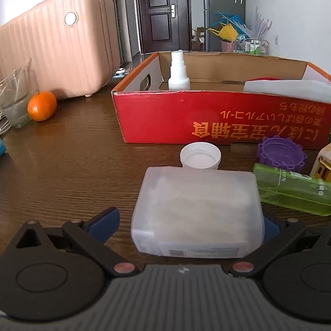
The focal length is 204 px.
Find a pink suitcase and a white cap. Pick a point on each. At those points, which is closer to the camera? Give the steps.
Pink suitcase: pixel (55, 51), depth ≈ 30.0 cm
White cap: pixel (200, 156), depth ≈ 20.5 cm
Compare the depths: 20.5 < 30.0
Closer: white cap
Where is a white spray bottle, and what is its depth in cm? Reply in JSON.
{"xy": [179, 72], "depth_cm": 23.9}
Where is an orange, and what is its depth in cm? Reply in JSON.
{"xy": [41, 106], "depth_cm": 30.3}
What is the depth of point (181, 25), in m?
3.753
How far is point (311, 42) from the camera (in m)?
0.923
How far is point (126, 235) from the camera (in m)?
0.156
